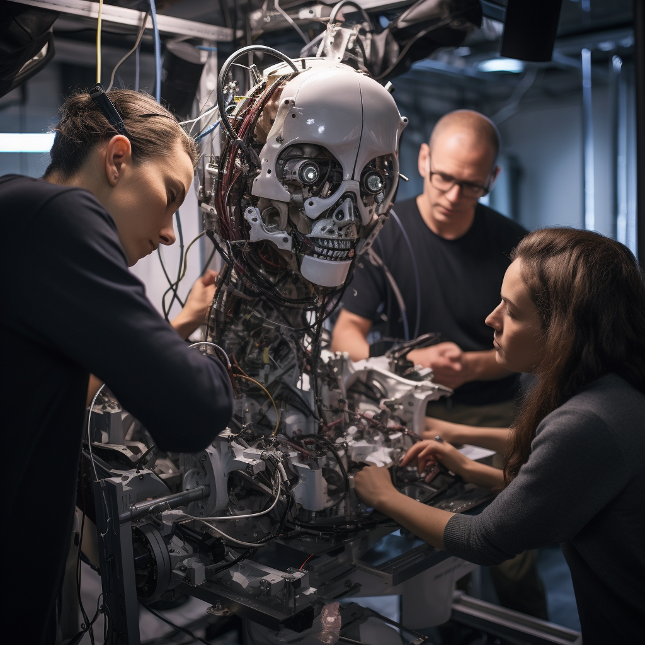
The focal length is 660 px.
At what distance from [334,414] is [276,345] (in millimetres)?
288

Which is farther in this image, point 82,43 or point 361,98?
point 82,43

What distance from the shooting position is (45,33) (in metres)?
1.94

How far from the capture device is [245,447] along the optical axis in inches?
66.8

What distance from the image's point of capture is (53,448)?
1.10 metres

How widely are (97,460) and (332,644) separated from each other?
0.75 m

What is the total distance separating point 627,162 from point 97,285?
595cm

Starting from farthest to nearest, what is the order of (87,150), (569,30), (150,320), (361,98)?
(569,30)
(361,98)
(87,150)
(150,320)

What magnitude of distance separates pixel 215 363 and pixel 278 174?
2.40 feet

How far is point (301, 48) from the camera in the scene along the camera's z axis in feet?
8.38

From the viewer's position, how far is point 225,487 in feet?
5.51

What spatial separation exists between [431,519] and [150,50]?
1.86m

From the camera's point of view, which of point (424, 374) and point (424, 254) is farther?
point (424, 254)

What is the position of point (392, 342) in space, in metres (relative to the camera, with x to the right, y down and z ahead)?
(0.29, 0.08, 2.71)

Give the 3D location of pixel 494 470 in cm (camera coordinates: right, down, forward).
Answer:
(53, 46, 204)

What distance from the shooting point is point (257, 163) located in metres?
1.76

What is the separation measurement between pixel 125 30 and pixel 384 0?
3.02ft

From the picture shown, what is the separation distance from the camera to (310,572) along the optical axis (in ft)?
5.54

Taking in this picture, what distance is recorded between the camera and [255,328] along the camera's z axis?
2021 mm

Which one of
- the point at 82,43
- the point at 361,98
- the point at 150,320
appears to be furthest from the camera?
the point at 82,43

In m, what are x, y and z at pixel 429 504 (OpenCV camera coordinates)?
(0.32, 0.55, 1.97)

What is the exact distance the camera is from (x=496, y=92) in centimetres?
666

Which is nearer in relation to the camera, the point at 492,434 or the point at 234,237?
the point at 234,237
